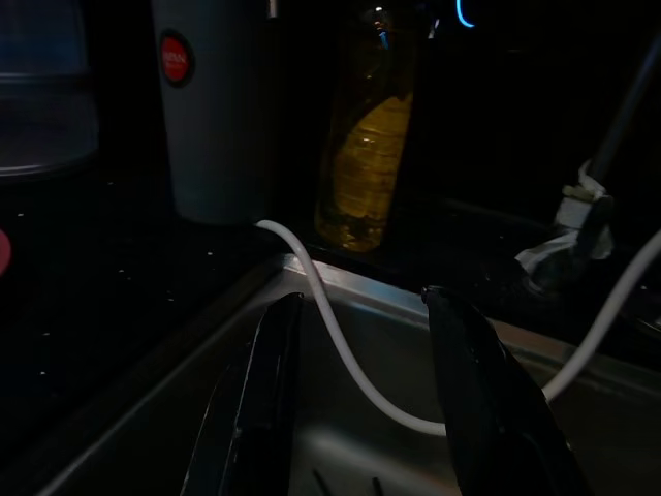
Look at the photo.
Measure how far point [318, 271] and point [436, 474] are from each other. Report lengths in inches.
About 9.3 inches.

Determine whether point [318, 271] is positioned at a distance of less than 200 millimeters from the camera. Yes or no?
No.

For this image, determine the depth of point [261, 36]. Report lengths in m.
About 0.364 meters.

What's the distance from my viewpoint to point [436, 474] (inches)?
About 16.5 inches.

